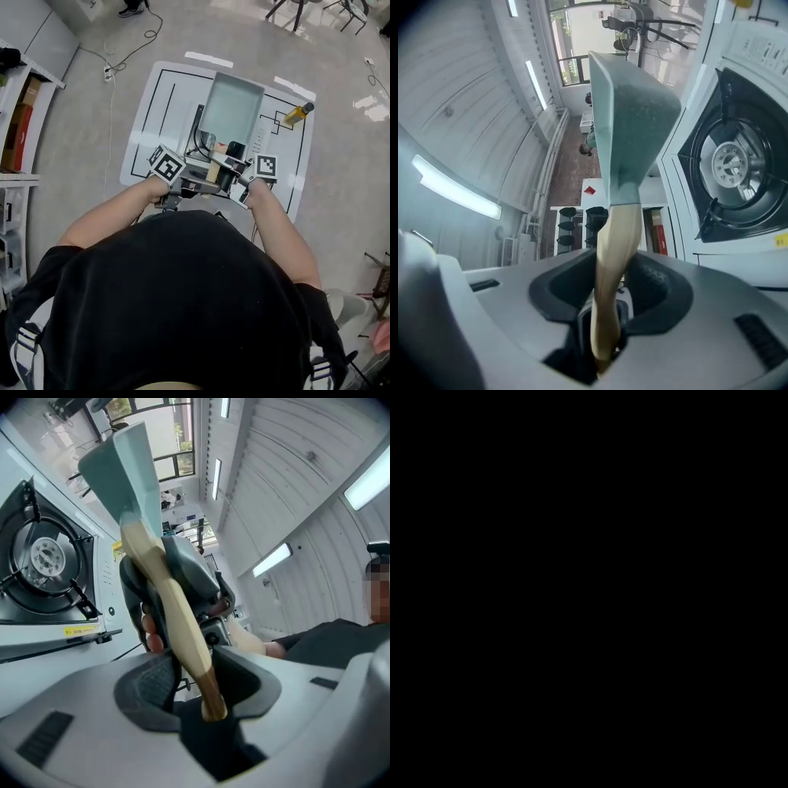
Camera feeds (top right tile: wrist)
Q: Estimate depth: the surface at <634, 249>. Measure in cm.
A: It's roughly 8.5 cm from the lens.
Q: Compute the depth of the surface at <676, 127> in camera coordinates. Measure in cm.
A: The depth is 31.5 cm.
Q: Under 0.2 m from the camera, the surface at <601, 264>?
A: yes
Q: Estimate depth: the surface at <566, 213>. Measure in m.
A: It's roughly 1.745 m from the lens.
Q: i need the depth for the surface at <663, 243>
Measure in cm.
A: It's about 151.2 cm away.
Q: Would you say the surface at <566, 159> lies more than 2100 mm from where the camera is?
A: yes
